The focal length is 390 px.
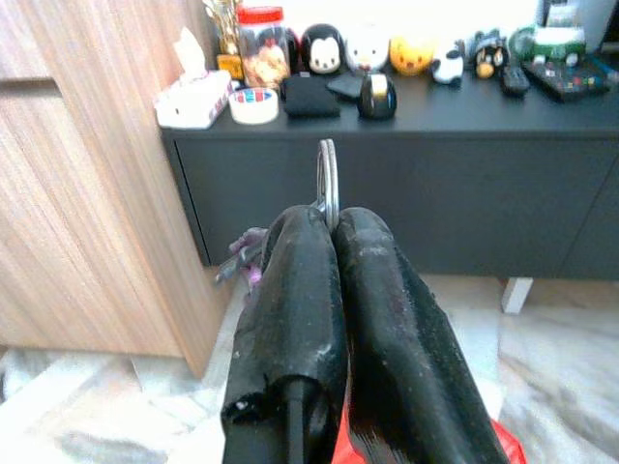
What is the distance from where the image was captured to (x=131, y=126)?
24.99 inches

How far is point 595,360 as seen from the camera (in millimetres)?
913

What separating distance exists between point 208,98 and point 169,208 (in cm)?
22.3

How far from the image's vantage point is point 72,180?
593 mm

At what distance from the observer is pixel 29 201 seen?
632 mm

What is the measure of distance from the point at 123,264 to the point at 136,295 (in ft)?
0.275

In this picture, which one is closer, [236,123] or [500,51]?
[236,123]

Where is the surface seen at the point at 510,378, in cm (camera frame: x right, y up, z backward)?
(46.1, -35.4, -89.9)

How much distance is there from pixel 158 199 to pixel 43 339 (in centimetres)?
49.6

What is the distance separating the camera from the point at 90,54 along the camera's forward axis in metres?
0.541

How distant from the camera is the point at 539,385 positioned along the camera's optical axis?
880 mm

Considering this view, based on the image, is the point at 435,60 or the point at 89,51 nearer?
the point at 89,51

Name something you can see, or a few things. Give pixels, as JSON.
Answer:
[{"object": "metal key ring", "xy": [329, 180]}]

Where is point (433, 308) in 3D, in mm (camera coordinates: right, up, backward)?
(20, -13, -62)

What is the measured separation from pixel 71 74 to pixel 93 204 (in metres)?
0.198

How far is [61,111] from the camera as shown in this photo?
519 millimetres

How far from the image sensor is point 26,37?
1.514ft

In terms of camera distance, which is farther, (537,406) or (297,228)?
(537,406)
